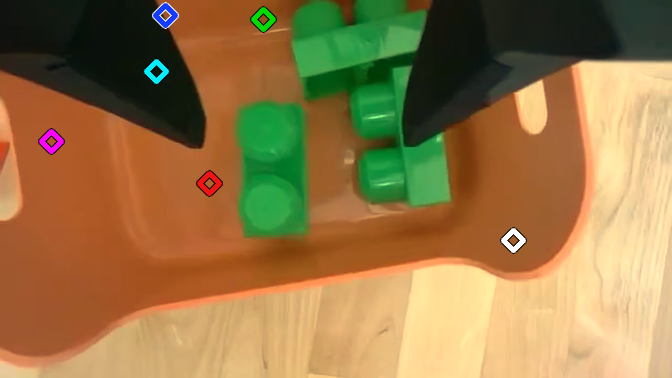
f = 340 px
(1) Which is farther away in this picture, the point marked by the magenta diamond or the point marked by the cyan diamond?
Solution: the point marked by the magenta diamond
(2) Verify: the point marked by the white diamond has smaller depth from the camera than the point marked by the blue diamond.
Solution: yes
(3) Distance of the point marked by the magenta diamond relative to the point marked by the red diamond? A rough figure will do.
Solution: 7 cm
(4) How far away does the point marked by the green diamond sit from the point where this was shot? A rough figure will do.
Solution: 17 cm
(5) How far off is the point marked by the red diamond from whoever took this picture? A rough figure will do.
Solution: 17 cm
